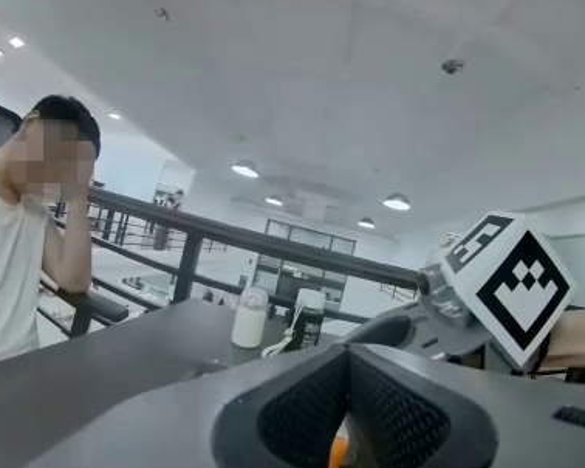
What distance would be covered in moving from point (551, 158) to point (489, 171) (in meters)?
1.13

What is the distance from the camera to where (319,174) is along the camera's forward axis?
16.739 feet

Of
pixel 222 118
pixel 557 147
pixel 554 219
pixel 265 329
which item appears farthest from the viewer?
pixel 222 118

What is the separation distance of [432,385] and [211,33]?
13.117 feet

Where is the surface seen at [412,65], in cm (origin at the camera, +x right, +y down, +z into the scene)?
(132.9, -204.0, 216.7)

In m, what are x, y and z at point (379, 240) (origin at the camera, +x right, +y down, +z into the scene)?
(2.485, 0.208, 6.352)

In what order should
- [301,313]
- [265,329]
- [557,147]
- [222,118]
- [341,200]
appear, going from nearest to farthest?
[301,313], [265,329], [557,147], [222,118], [341,200]

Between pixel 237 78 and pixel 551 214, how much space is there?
5652 millimetres

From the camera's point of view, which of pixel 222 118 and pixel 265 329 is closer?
pixel 265 329

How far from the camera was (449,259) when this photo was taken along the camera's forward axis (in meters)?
0.15

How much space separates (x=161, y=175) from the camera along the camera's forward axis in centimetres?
519.3

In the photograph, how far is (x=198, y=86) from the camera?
3677 mm

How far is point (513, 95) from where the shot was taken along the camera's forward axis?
177.8 cm

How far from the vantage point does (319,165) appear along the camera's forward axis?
4.81 meters

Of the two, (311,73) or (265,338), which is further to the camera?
(311,73)

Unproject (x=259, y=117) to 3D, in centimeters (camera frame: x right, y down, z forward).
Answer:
(-65.7, -208.5, 402.2)

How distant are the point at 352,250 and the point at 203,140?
468.3cm

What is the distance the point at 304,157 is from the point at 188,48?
2.84 m

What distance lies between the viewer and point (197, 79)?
139.42 inches

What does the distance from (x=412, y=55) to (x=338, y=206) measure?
4.24 meters

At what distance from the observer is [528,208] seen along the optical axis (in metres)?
2.01

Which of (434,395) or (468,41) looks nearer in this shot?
(434,395)

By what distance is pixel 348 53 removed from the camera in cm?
237.1
